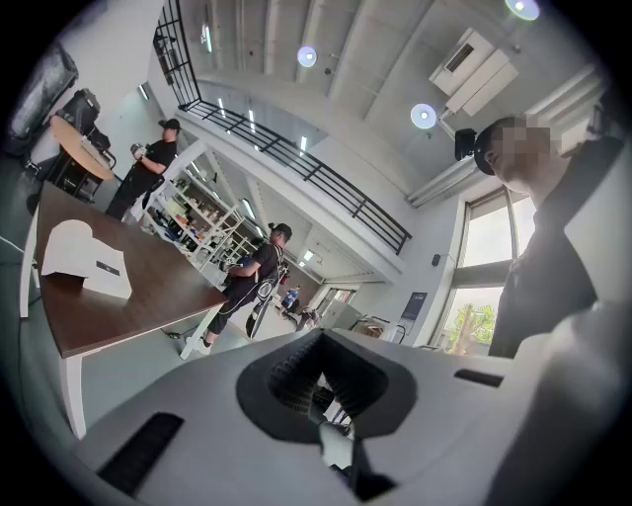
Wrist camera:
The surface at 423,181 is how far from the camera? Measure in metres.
3.4m

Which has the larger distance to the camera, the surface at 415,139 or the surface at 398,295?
The surface at 415,139

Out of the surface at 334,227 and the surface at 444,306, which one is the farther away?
The surface at 334,227

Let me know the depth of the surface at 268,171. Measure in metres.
2.6m

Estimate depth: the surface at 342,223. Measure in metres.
2.7m

